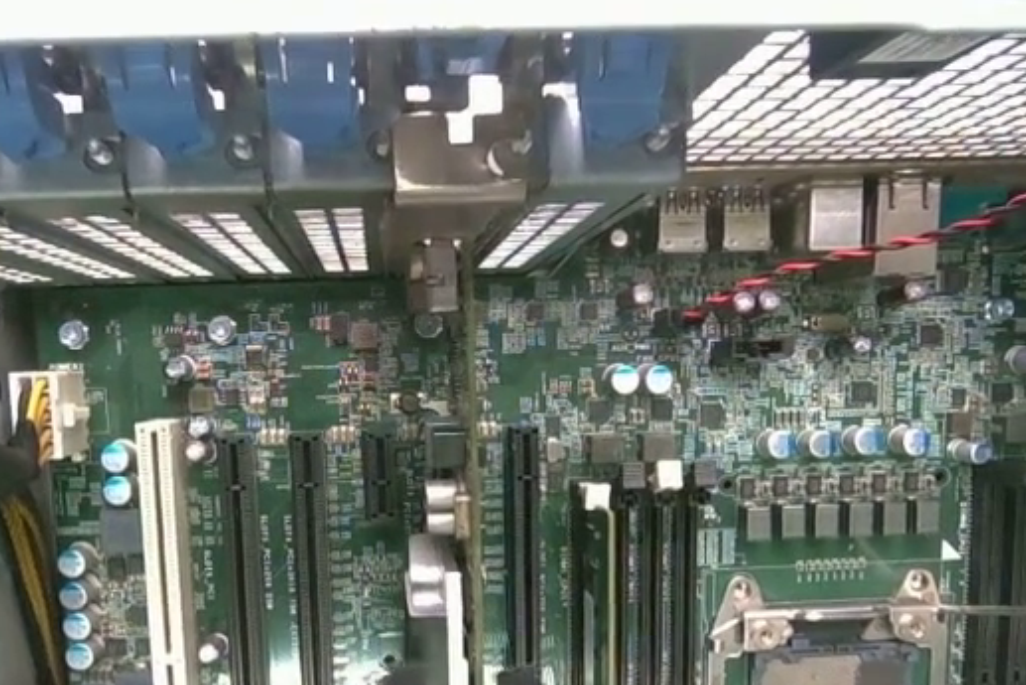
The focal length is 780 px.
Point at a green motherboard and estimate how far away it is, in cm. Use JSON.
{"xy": [717, 533], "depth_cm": 23.7}
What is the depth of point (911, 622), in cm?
23.7
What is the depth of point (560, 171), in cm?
11.7
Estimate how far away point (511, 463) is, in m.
0.229
